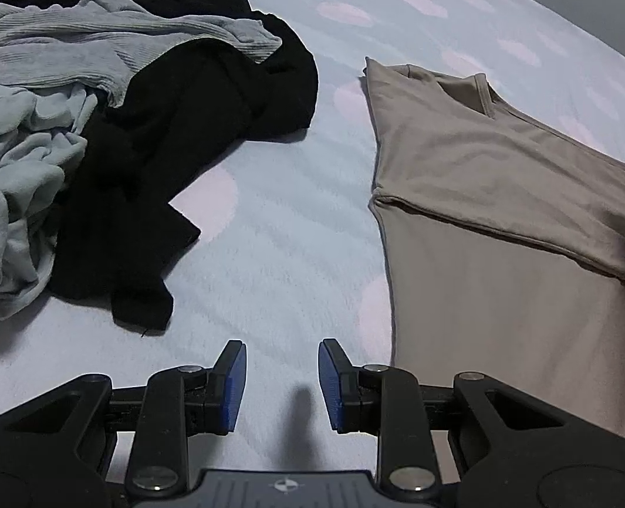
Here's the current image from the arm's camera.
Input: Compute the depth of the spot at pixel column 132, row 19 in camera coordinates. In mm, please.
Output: 287 mm
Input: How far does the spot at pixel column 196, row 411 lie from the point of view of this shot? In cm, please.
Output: 9.1 cm
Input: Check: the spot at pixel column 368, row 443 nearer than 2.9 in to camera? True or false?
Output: false
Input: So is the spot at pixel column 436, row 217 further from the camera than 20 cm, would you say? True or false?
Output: true
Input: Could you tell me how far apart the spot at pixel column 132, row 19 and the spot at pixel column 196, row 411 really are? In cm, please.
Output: 31.9 cm
